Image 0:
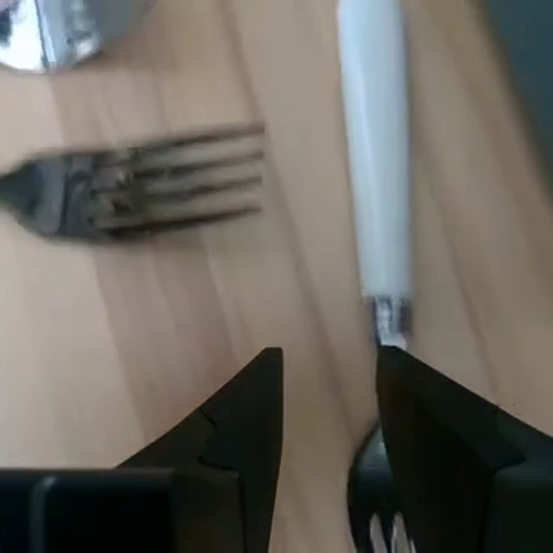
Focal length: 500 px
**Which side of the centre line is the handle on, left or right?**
right

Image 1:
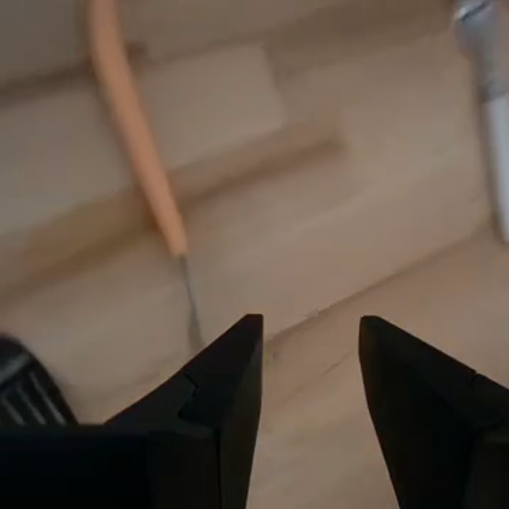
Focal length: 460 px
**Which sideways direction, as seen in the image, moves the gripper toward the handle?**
right

